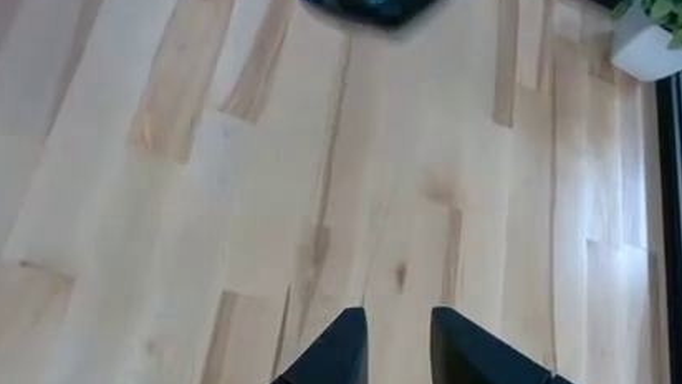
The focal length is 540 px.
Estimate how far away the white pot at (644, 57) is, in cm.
55.4
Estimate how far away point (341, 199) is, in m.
0.413
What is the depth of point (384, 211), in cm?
42.4
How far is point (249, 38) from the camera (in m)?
0.421
